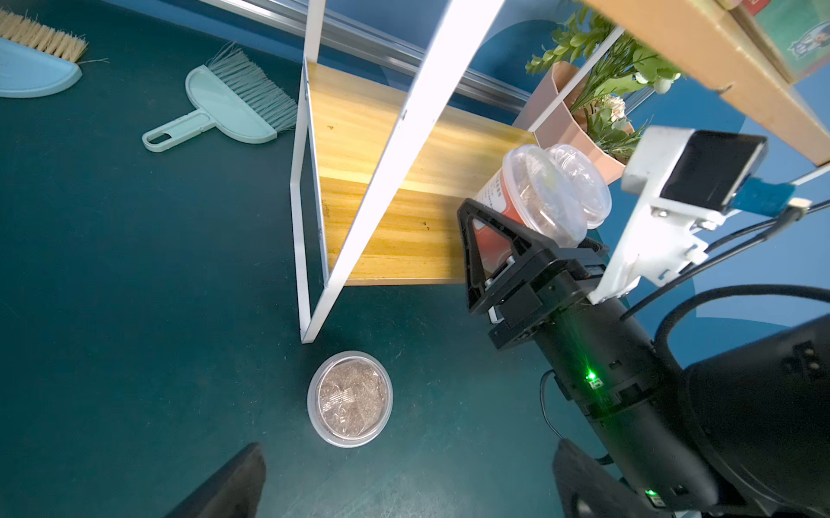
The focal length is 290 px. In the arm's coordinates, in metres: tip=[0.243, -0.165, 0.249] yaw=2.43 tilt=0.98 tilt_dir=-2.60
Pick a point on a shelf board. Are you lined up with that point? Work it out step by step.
Shelf board: pixel (693, 31)
Spot straight below the gripper: (316, 433)
Error right in the image ≈ 0.052 m
Error up in the image ≈ 0.104 m
Image right, in the arm's axes = (cos(yaw), sin(yaw)) = (cos(2.43), sin(2.43)) = (-0.757, 0.653)
Image up, in the arm's axes = (-sin(yaw), cos(yaw)) = (-0.653, -0.757)
Move = error right × image right + error up × image up = 0.052 × (-0.757, 0.653) + 0.104 × (-0.653, -0.757) = (-0.107, -0.045) m
Target = tip + move = (0.243, -0.165) + (-0.107, -0.045) = (0.136, -0.210) m
Length of the move = √((-0.107)² + (-0.045)²) = 0.116 m
Lined up (within 0.02 m)? 0.116 ≥ 0.02, so no
